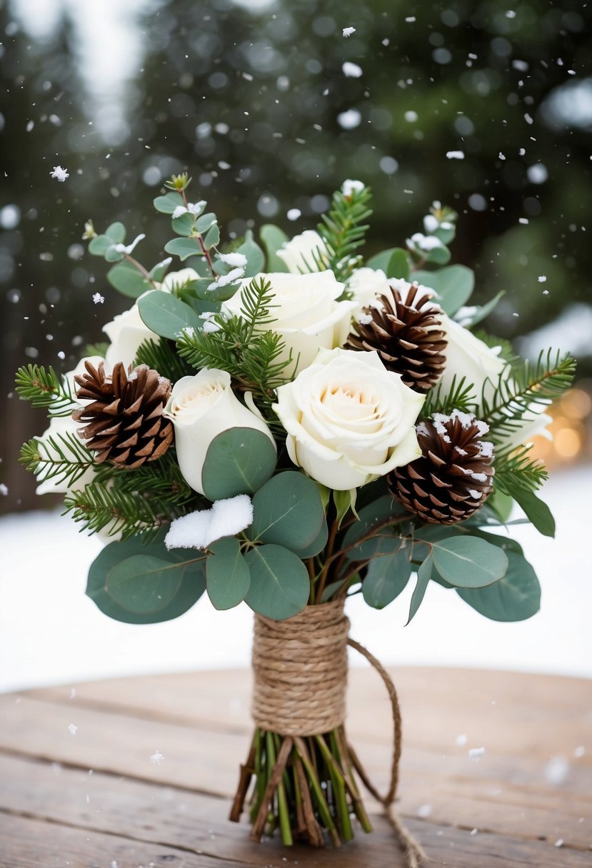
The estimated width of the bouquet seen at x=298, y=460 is 0.271 meters.
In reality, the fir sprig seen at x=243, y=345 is 0.053 meters wide.
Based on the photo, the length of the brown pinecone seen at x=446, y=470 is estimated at 0.060 meters.
